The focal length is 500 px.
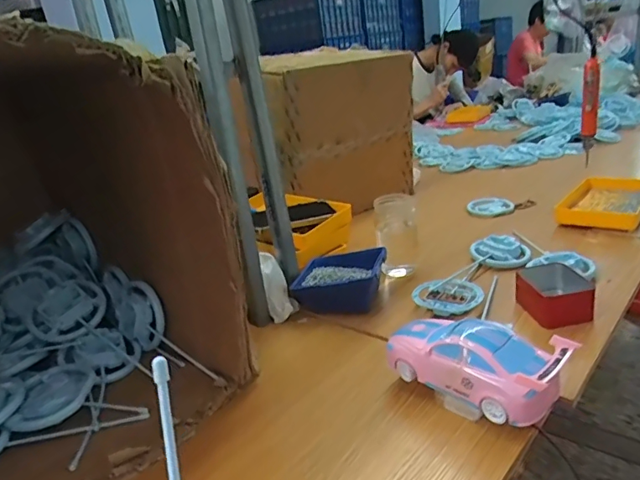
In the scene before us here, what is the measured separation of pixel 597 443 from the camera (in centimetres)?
131.9

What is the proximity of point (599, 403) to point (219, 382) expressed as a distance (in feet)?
4.190

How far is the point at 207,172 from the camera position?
0.557 metres

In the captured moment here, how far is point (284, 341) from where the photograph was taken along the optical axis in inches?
29.55

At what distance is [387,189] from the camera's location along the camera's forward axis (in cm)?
116.2

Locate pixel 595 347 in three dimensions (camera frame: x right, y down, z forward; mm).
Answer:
(360, 141, 628)

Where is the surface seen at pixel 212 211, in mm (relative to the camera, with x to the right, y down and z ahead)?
(-123, -33, 577)

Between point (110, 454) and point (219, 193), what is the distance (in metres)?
0.308

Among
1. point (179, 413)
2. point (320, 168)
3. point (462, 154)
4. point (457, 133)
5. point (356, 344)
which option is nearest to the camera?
point (179, 413)

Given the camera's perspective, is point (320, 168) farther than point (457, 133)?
No

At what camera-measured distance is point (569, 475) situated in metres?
1.257

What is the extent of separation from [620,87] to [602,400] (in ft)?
3.056

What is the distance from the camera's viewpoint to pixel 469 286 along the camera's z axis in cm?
74.4

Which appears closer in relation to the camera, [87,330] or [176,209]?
[176,209]

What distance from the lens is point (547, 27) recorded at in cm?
177.3

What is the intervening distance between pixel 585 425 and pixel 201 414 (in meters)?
1.215

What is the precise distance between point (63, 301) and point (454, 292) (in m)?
0.573

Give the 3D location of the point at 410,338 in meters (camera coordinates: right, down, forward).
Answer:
(0.104, 0.113, 0.564)

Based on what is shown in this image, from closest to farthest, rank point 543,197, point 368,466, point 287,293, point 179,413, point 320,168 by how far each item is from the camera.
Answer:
point 368,466 → point 179,413 → point 287,293 → point 320,168 → point 543,197

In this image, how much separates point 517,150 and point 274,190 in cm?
88.3

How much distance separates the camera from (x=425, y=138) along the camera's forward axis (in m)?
1.610

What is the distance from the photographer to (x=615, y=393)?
1434 millimetres

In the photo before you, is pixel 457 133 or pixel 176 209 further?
pixel 457 133
